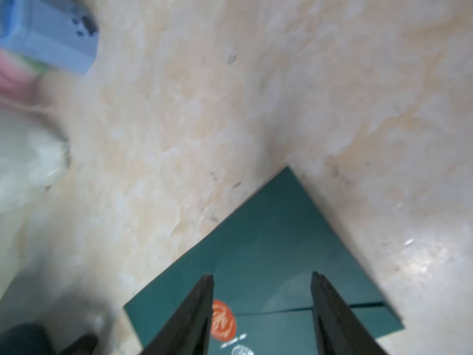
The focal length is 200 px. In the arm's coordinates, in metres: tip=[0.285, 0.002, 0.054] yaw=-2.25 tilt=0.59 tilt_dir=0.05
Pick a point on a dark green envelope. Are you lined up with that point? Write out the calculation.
Dark green envelope: pixel (262, 253)
Going straight down, the gripper lands at: (284, 249)
Error right in the picture ≈ -0.016 m
Error up in the picture ≈ -0.005 m
Picture right, in the arm's axes = (cos(yaw), sin(yaw)) = (cos(-2.25), sin(-2.25)) = (-0.628, -0.778)
Picture up, in the arm's axes = (-sin(yaw), cos(yaw)) = (0.778, -0.628)
Move = error right × picture right + error up × picture up = -0.016 × (-0.628, -0.778) + (-0.005) × (0.778, -0.628) = (0.006, 0.016) m
Target = tip + move = (0.285, 0.002) + (0.006, 0.016) = (0.291, 0.018) m
Distance to move = √(0.006² + 0.016²) = 0.017 m
Lined up (within 0.02 m)? 0.017 < 0.02, so yes
